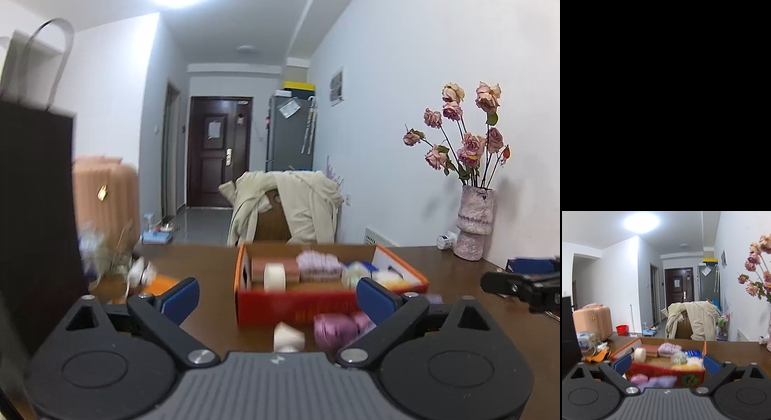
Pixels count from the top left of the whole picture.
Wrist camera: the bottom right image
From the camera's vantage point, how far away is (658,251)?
3.98 metres

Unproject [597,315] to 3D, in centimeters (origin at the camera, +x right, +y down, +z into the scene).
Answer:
(-42.5, -0.7, 64.9)

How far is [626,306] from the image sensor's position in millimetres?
3016

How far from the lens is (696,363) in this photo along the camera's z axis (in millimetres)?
357

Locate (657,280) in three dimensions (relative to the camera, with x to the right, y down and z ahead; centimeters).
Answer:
(-32.8, -125.7, 420.9)

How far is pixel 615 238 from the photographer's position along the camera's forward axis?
8.091 ft

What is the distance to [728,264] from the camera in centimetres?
167.6

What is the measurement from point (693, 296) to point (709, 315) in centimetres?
367.4

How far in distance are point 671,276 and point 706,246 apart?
1.94 metres

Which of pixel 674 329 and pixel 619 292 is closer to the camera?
pixel 674 329

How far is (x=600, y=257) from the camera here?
2997mm

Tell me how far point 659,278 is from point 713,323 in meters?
3.65

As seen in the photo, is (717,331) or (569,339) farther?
(717,331)

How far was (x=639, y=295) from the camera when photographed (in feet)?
9.64

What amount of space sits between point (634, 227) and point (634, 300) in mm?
1849

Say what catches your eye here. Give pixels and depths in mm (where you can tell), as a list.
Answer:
- lilac fluffy cloth (670, 349): 496 mm
- clear crumpled wad (678, 358)
- green ball (690, 379): 296 mm
- white foam roll (640, 354): 446 mm
- pink sponge block (650, 349): 521 mm
- orange cardboard box (667, 370): 311 mm

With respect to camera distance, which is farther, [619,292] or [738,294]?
[619,292]

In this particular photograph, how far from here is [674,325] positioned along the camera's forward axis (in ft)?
3.90
